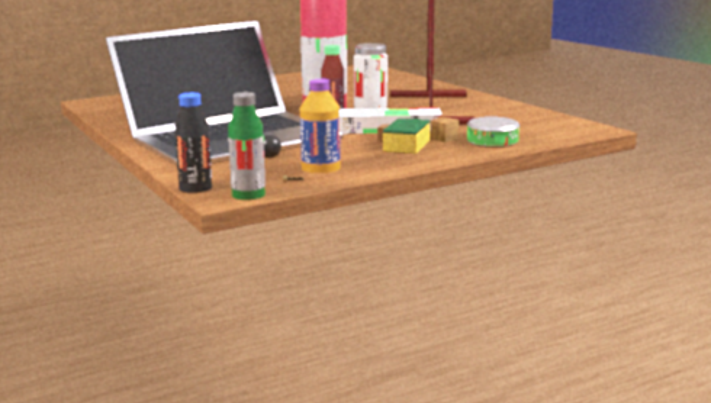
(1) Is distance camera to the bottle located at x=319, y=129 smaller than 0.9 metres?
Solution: No.
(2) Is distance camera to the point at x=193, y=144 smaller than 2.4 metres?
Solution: Yes.
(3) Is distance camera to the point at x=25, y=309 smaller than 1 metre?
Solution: No.
